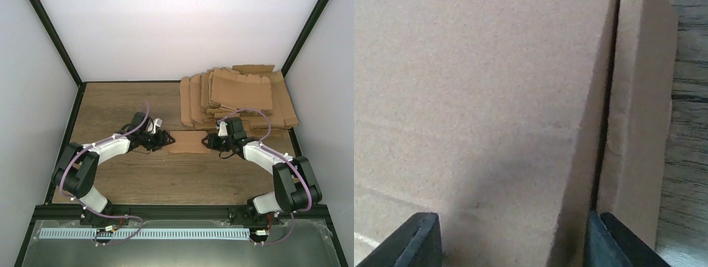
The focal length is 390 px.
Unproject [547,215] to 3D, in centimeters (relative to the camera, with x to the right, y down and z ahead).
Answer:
(0.3, 1.8, 8.9)

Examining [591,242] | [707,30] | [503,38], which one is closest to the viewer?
[591,242]

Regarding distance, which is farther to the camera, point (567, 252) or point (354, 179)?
point (354, 179)

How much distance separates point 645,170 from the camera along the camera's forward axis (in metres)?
0.119

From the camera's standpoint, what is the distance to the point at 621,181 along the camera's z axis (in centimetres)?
9.9

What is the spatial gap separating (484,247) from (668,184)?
0.080 meters

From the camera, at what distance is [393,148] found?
11.6 cm

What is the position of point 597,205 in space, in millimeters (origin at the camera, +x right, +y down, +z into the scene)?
(16, 17, 100)

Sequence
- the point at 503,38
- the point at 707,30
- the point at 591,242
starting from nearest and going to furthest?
the point at 591,242 < the point at 503,38 < the point at 707,30

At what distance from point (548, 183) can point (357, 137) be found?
0.070 metres

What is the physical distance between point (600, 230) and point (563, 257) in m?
0.012

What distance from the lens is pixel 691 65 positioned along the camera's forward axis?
0.140m

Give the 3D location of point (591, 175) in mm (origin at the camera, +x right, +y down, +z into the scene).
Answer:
(14, 10, 97)

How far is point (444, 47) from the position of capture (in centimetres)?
11.9

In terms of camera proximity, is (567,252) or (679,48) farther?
(679,48)

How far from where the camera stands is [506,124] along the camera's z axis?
100 millimetres

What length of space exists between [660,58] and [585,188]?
0.050 m

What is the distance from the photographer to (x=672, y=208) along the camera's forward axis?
146 mm

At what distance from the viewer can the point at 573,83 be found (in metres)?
0.095

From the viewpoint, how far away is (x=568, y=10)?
103mm

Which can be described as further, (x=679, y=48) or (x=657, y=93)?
(x=679, y=48)

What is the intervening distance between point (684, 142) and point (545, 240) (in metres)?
0.077

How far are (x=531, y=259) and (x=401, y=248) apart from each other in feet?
0.093
